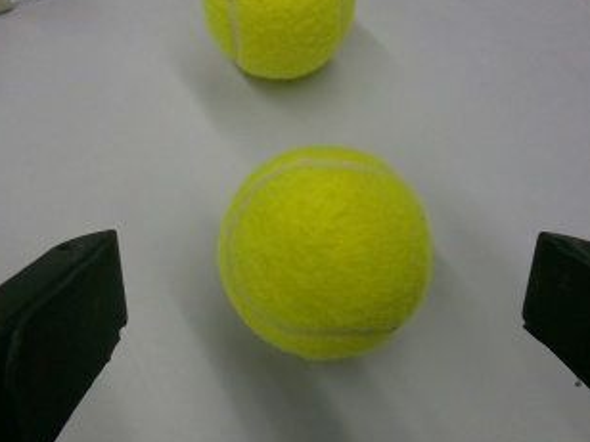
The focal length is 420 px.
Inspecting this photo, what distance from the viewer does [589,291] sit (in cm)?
7.6

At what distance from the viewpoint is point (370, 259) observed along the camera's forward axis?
0.104m

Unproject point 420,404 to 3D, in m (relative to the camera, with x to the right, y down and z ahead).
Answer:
(0.044, 0.065, 0.147)

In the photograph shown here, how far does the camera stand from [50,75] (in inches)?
8.12

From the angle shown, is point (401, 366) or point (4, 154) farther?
point (4, 154)

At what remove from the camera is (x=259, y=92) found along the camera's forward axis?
0.667ft

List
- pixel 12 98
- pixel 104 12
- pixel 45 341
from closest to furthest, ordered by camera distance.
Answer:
pixel 45 341
pixel 12 98
pixel 104 12

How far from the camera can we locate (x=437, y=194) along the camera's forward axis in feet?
0.595

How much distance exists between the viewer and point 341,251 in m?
0.102

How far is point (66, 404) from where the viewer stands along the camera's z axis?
0.218 ft

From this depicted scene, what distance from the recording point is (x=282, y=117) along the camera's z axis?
0.197 m

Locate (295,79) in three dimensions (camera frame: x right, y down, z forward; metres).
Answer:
(0.000, -0.070, 0.207)

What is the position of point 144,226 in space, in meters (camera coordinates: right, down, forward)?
(-0.063, 0.002, 0.174)

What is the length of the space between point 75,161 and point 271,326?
0.130 meters

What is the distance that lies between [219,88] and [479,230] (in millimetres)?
137

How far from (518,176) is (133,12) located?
214 millimetres

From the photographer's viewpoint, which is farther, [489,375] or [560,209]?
[560,209]

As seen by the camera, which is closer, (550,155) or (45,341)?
(45,341)

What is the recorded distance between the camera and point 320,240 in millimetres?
102

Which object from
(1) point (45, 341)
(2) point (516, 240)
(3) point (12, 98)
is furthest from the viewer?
(3) point (12, 98)

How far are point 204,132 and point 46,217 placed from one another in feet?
0.252

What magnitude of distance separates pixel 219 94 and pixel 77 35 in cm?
8.8

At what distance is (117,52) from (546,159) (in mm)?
216
